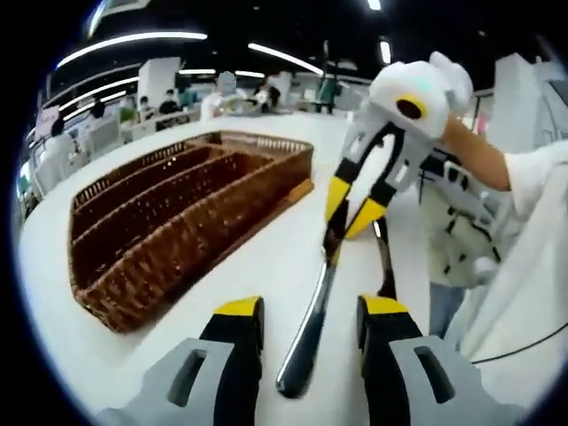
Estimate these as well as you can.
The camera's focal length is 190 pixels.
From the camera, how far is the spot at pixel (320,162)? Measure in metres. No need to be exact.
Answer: about 0.37 metres
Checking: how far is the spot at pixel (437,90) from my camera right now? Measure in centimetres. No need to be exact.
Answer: about 9 centimetres
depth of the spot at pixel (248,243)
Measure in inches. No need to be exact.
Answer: about 7 inches
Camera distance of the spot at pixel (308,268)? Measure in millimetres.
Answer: about 157 millimetres
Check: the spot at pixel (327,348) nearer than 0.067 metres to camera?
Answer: no
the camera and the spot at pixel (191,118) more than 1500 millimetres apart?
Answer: yes
